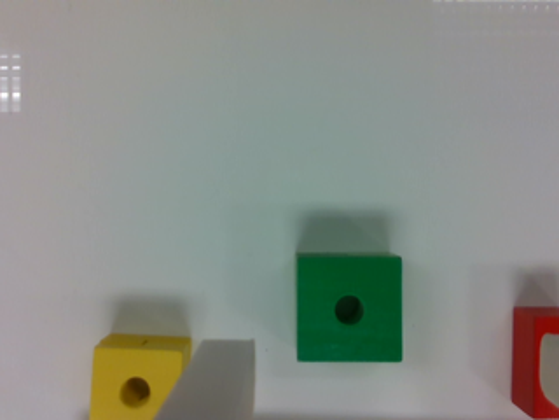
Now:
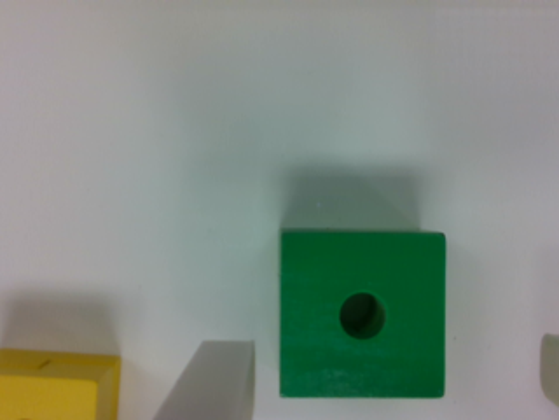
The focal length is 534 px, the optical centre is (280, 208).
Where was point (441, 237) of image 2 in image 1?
[398, 259]
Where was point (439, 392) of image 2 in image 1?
[399, 358]
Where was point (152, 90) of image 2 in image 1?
[211, 162]
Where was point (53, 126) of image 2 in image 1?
[146, 187]
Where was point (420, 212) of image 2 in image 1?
[388, 241]
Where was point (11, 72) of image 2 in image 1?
[118, 152]
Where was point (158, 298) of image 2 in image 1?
[215, 299]
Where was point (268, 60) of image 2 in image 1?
[286, 141]
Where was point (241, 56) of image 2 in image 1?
[269, 139]
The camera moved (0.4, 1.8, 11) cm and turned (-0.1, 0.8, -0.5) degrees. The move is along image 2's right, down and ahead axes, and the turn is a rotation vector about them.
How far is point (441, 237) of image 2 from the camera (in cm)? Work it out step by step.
Match in image 1: (398, 259)
Lens distortion: small
With the camera's turn undone = (398, 259) rotated by (0.1, -0.8, 0.5) degrees = (390, 259)
Shift in x = 390 - 441 = -51 px
Pixels from centre = 390 - 280 = 110 px
Depth = (focal length · move right - pixels from centre · move ahead) / shift = (534 · 0.4 - 110 · 11) / (-51) = (213.6 - 1210) / (-51) = -996.4 / (-51) = 19.5 cm
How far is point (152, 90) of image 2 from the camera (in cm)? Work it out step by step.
Match in image 1: (211, 162)
Lens distortion: small
With the camera's turn undone = (211, 162) rotated by (0.1, -0.8, 0.5) degrees = (204, 160)
Shift in y = 160 - 90 = 70 px
Pixels from centre = 160 - 208 = -48 px
Depth = (focal length · move down - pixels from centre · move ahead) / shift = (534 · 1.8 - (-48) · 11) / 70 = (961.2 - (-528)) / 70 = 1489.2 / 70 = 21.3 cm
